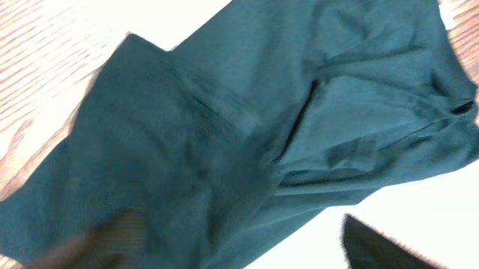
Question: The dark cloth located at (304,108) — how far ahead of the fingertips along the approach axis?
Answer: 0.127 metres along the approach axis.

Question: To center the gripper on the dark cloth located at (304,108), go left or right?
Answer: Looks like right.

